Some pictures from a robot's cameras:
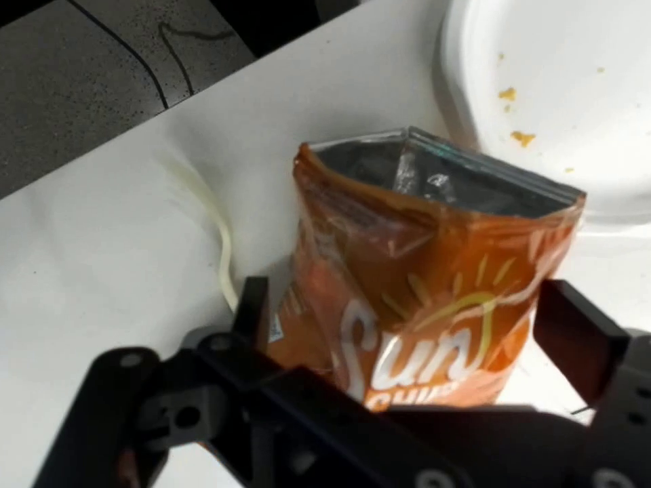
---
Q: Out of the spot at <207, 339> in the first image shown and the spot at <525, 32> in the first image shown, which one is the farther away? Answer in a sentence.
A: The spot at <525, 32> in the first image shown sits farther back.
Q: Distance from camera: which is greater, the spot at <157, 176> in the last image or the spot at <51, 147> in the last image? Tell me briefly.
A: The spot at <51, 147> in the last image.
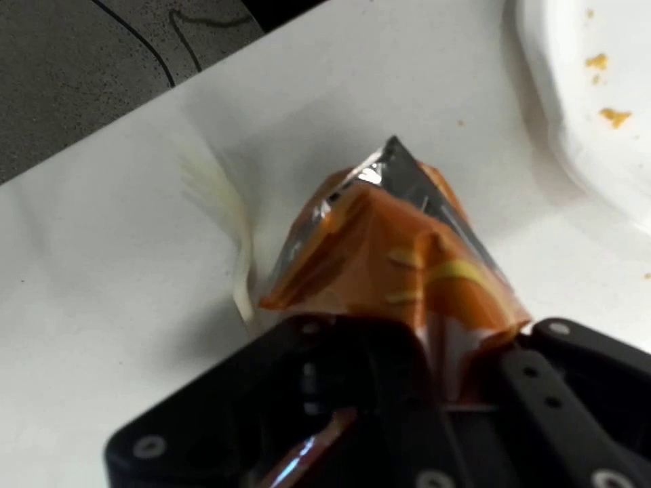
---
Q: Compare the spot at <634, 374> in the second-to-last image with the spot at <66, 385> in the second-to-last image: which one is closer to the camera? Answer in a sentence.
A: The spot at <634, 374> in the second-to-last image is closer to the camera.
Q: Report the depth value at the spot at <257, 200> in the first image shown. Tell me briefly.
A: 222 mm or so.
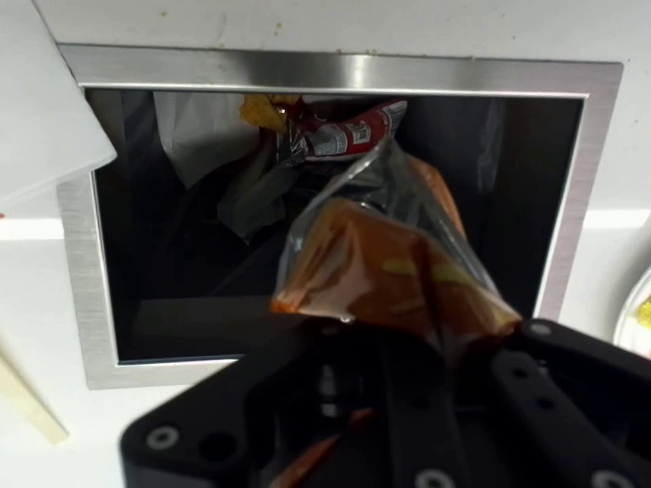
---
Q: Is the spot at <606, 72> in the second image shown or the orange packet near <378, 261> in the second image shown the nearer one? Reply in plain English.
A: Should be the orange packet near <378, 261> in the second image shown.
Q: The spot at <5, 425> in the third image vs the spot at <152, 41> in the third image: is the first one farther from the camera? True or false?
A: true
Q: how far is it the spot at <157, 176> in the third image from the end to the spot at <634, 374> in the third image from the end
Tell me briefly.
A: Around 193 mm.
